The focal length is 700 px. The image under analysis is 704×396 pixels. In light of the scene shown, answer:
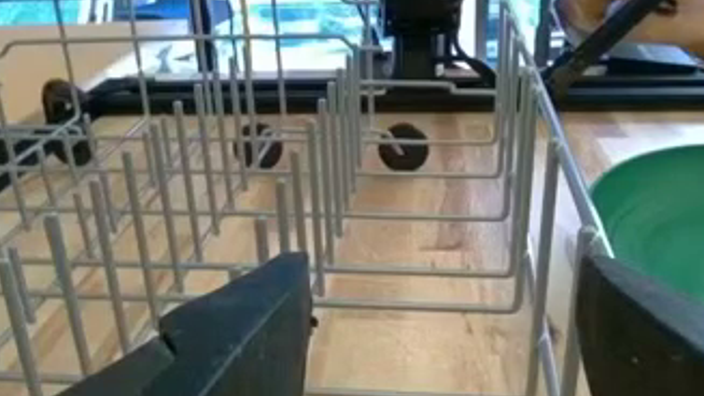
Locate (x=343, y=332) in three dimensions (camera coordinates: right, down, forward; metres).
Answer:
(-0.005, 0.073, 0.385)

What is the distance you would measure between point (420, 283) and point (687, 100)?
379 mm

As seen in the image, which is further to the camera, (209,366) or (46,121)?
(46,121)

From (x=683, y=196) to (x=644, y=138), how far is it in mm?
147

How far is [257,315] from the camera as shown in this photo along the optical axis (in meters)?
0.08

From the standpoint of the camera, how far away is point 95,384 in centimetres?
6.7

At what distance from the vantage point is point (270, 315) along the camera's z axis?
83 mm

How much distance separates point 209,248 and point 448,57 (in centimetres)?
33.1

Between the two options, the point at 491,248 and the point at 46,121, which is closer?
the point at 491,248

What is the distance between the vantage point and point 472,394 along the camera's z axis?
341mm

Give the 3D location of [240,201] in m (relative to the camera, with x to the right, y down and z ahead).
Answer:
(-0.082, 0.002, 0.514)

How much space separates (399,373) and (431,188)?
0.20m

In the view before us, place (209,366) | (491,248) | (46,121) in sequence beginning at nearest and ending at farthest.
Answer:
(209,366) → (491,248) → (46,121)

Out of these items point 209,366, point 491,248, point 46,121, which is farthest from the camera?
point 46,121

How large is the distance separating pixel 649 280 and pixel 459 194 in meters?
0.43

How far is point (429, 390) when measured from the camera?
34.3 cm

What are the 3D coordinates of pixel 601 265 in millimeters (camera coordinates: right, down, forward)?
(35, 9, 97)

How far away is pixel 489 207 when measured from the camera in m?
0.50

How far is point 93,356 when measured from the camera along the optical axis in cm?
37.1

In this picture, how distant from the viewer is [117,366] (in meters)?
0.07

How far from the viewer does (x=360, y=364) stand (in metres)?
0.36

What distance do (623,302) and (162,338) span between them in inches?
2.17
